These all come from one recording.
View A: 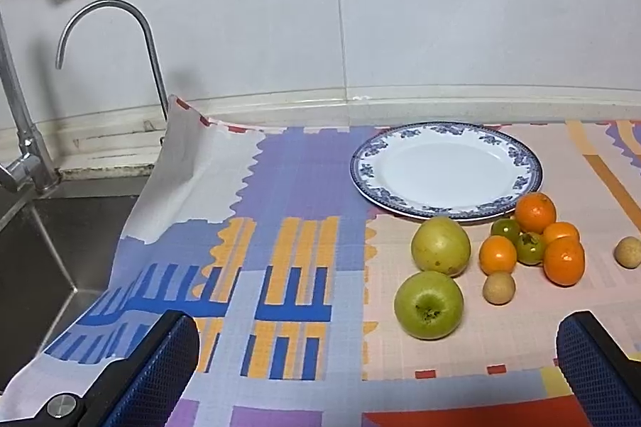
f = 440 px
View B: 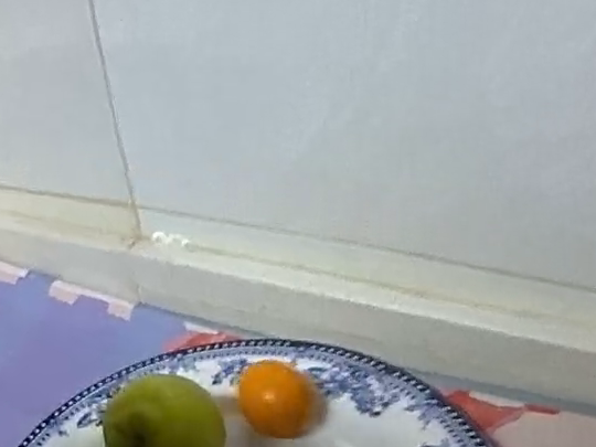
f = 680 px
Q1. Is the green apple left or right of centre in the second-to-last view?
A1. right

